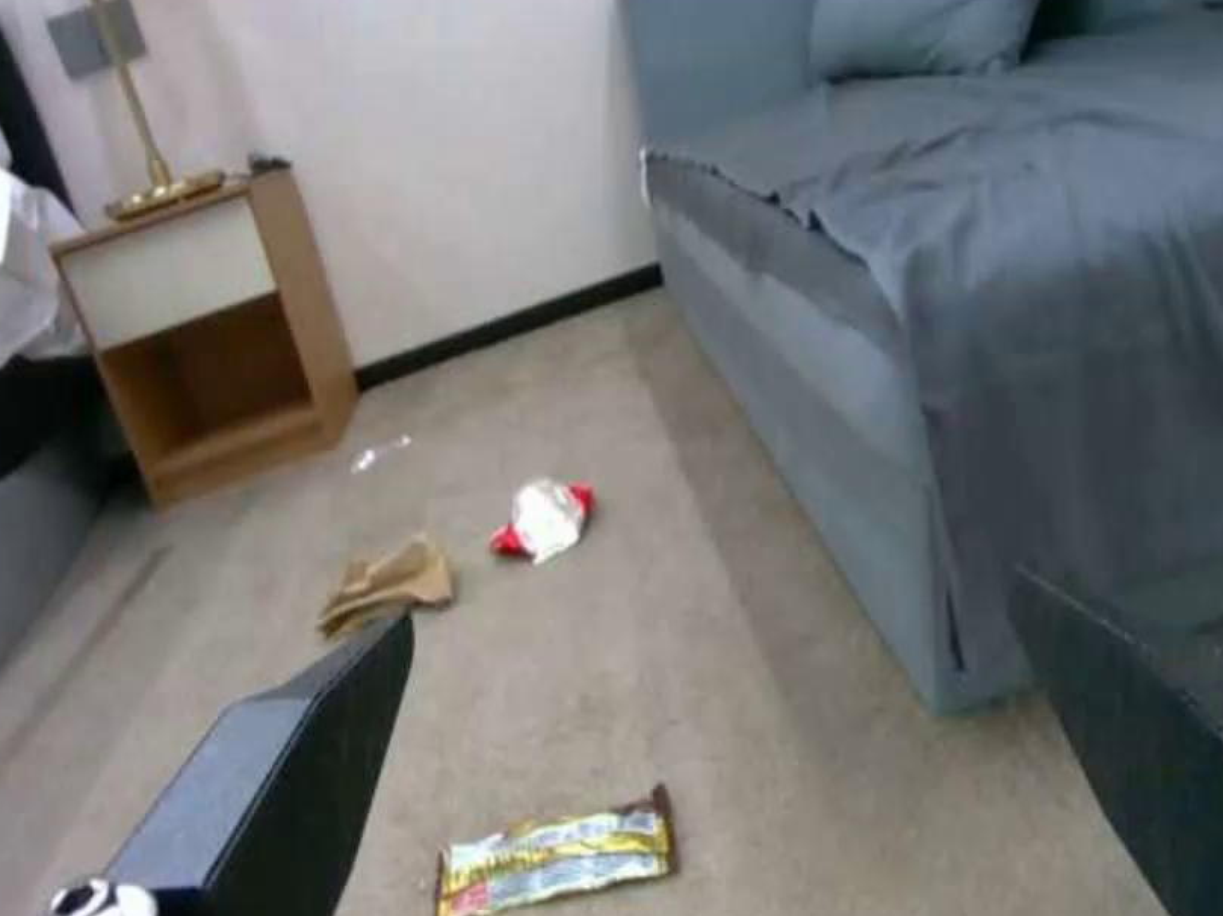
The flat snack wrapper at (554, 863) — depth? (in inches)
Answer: About 23.9 inches.
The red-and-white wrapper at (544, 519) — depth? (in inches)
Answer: About 41.0 inches.
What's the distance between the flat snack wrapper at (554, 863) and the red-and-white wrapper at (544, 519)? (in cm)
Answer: Around 48.8 centimetres.
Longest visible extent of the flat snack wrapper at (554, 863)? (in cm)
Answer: I'd put the flat snack wrapper at (554, 863) at 20.5 centimetres.
